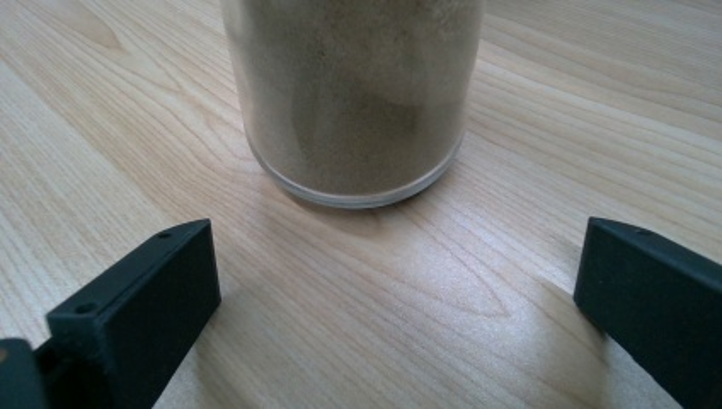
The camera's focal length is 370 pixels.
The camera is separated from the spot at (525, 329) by 12.4 centimetres.
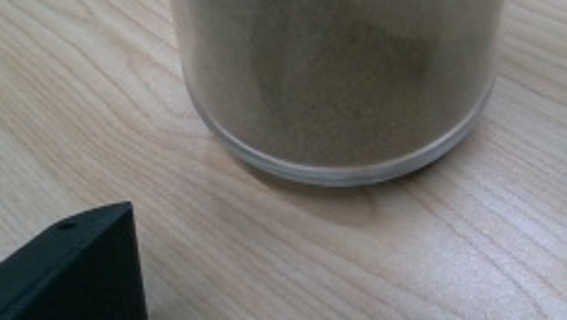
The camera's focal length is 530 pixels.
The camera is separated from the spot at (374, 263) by 13.5 centimetres.
